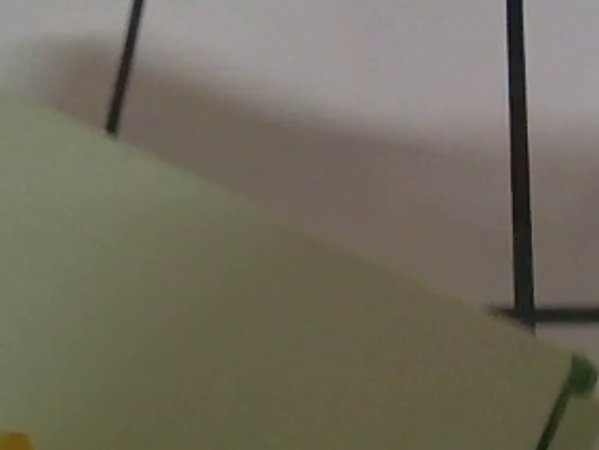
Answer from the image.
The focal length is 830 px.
The distance from the camera to point 131,175 is 148 mm.
From where the picture was taken, point 150,369 is about 124 mm away.
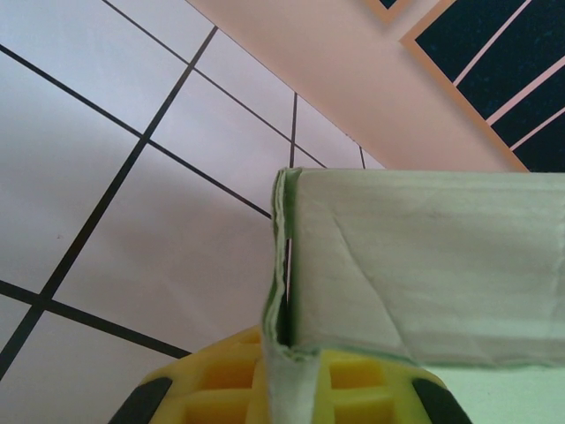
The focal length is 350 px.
The distance from the camera to point 103,286 is 129 mm.
From where the picture was taken, point 262,247 is about 200 mm away.
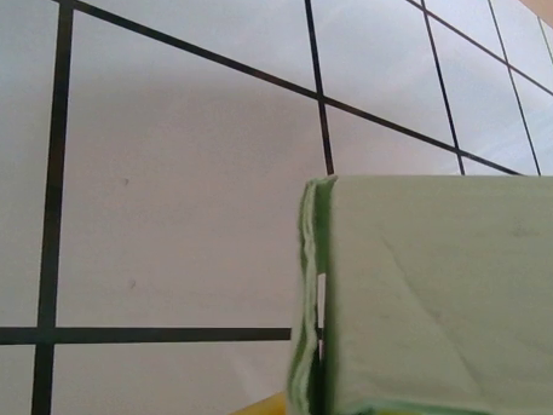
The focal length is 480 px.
The distance from the camera to point 264,266 is 158 mm.
From where the picture was taken, point 163,3 is about 175 mm away.
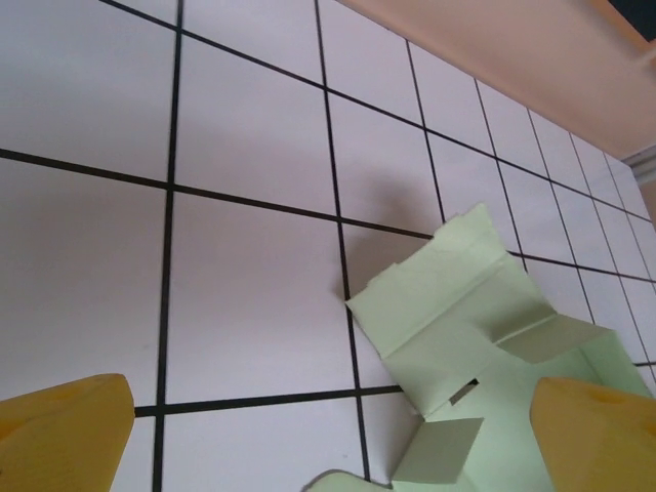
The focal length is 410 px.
The distance from the camera to point 281,449 is 182 mm.
From where the picture was taken, point 370,111 is about 303 mm away.
